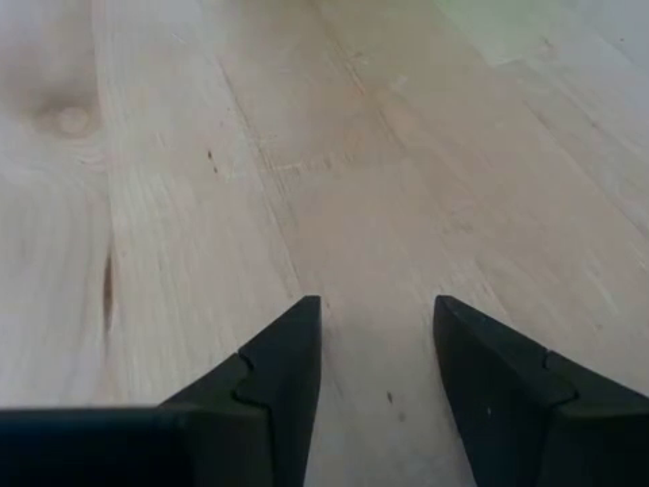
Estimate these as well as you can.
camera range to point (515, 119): 5.2 inches
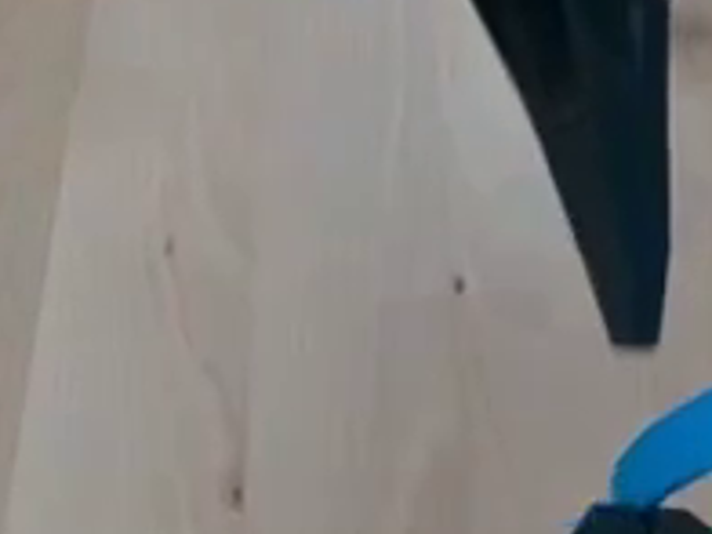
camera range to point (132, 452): 10.1 inches
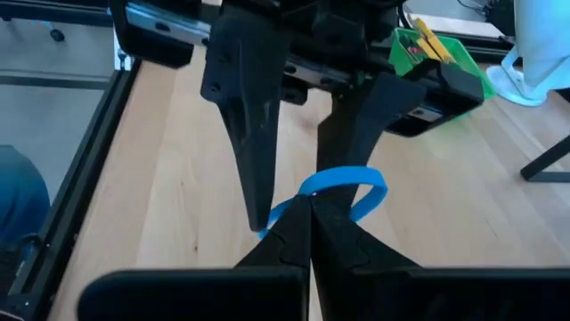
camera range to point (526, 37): 17.0 inches
